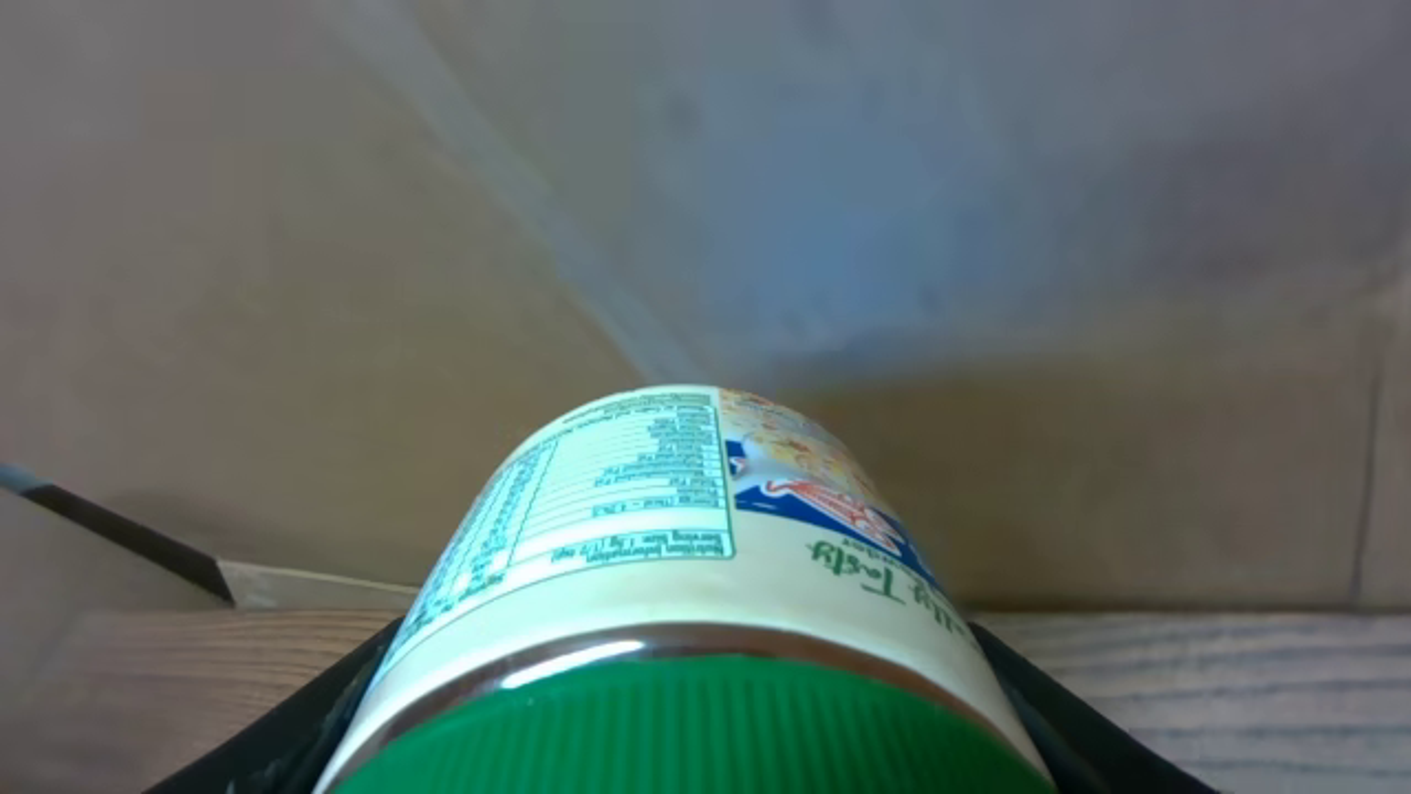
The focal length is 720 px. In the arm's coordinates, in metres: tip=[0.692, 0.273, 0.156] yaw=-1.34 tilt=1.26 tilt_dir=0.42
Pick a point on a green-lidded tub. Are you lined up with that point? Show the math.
Green-lidded tub: pixel (660, 576)
Spot straight below the gripper: (697, 655)
Offset right in the picture ≈ 0.014 m (as if seen from straight overhead; perspective puts the point's pixel left of the landing spot)
Offset up in the picture ≈ -0.007 m (as if seen from straight overhead; perspective puts the point's pixel above the landing spot)
Picture right, in the arm's axes = (cos(yaw), sin(yaw)) = (cos(-1.34), sin(-1.34)) = (0.229, -0.973)
Picture up, in the arm's axes = (-sin(yaw), cos(yaw)) = (0.973, 0.229)
Move = offset right × picture right + offset up × picture up = 0.014 × (0.229, -0.973) + (-0.007) × (0.973, 0.229) = (-0.004, -0.015) m
New position = tip + move = (0.692, 0.273) + (-0.004, -0.015) = (0.688, 0.258) m
Distance to move = √((-0.004)² + (-0.015)²) = 0.016 m
Lined up (within 0.02 m)? 0.016 < 0.02, so yes
